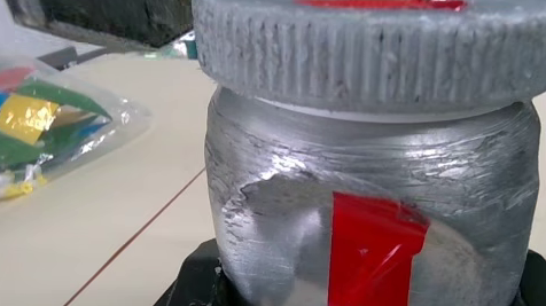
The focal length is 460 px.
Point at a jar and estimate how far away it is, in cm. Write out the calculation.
Position in the image: (373, 299)
Edge pixels: (215, 224), (530, 224)
Size in the image = 530 − 215 = 315 px
Real size ≈ 4.6 cm
Depth = focal length × real size ÷ size in the image = 460 × 4.6 ÷ 315 = 6.7 cm
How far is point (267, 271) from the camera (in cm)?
6.5
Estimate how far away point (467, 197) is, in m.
0.06
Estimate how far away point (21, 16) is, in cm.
6.1
